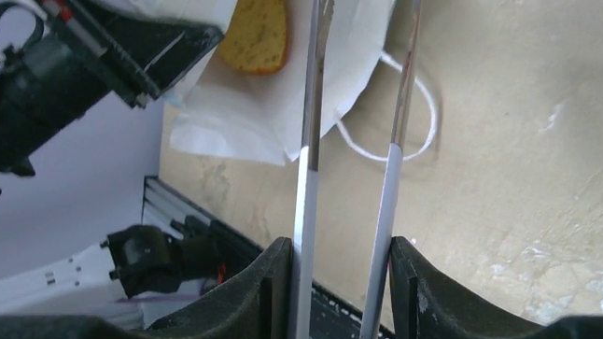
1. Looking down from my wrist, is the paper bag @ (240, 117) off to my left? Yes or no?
Yes.
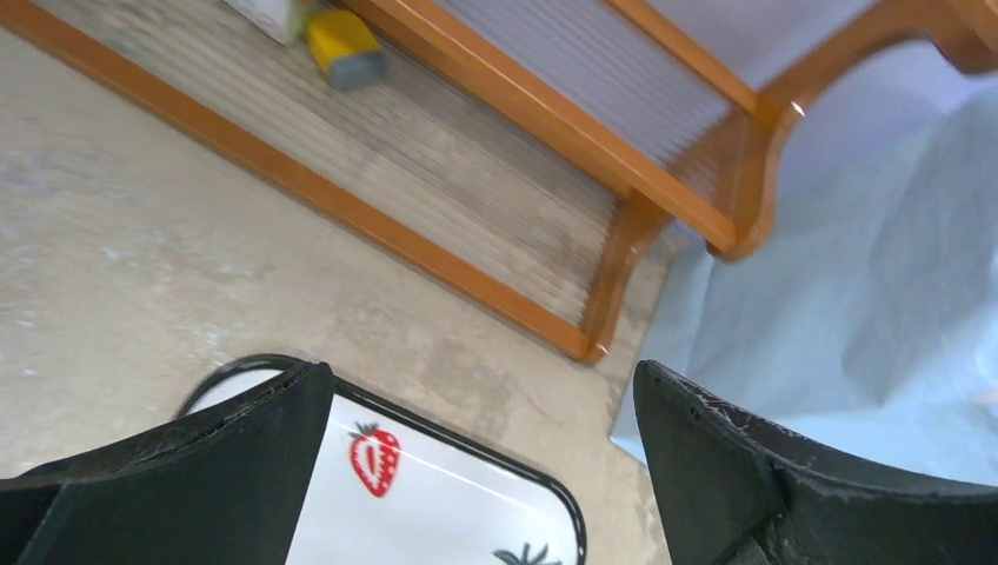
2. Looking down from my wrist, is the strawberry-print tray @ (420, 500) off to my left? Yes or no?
Yes.
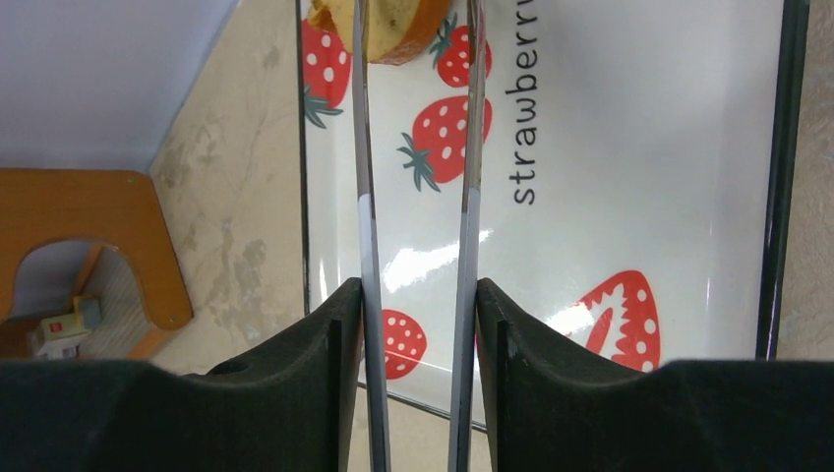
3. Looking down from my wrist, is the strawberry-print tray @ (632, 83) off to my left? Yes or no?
No.
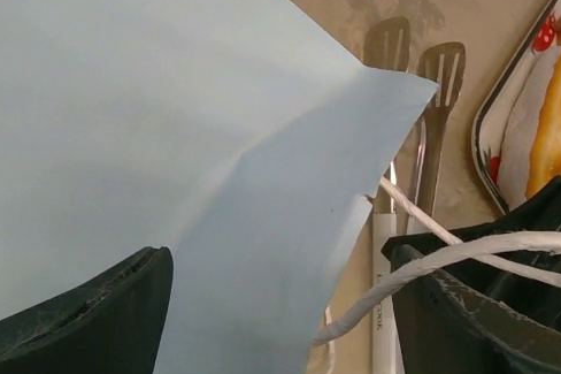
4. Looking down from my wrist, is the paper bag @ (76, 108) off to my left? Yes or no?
Yes.
